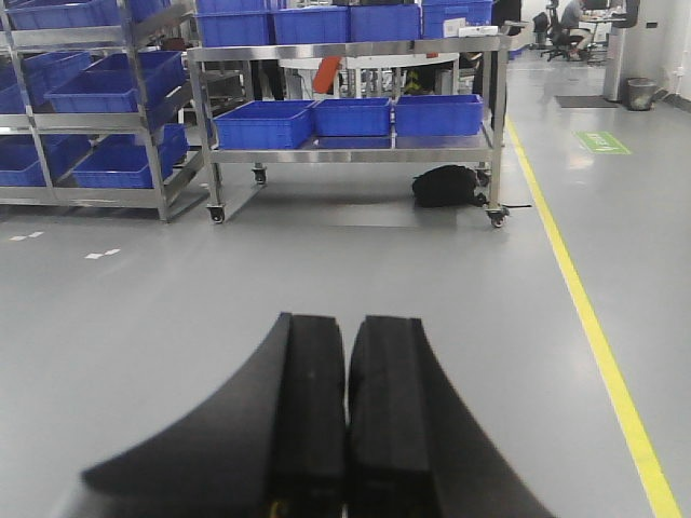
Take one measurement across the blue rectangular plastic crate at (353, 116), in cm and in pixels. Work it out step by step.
True size ≈ 40.0 cm
Opposite edges: (314, 118), (390, 116)
Size in the image = √((390 - 314)² + (118 - 116)²) = 76 px
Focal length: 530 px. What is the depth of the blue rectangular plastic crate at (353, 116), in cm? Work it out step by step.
Depth = focal length × true size / size in the image = 530 × 40.0 / 76 = 278.9 cm
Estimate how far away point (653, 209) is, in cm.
264.0
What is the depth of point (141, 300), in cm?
201.2
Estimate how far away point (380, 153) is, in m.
2.486
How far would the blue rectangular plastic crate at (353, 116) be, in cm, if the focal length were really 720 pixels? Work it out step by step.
Depth = focal length × true size / size in the image = 720 × 40.0 / 76 = 378.9 cm
